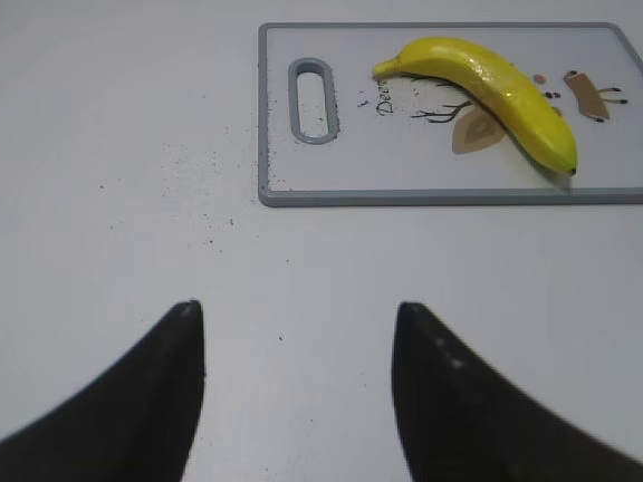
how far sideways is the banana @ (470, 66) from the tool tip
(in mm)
151 millimeters to the right
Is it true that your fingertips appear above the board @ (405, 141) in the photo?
no
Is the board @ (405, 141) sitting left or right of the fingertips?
right
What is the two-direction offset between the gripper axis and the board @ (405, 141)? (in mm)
93 millimeters to the right, then 43 millimeters down
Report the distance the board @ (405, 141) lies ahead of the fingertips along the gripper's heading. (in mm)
345 millimeters
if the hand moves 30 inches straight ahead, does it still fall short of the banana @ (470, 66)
no
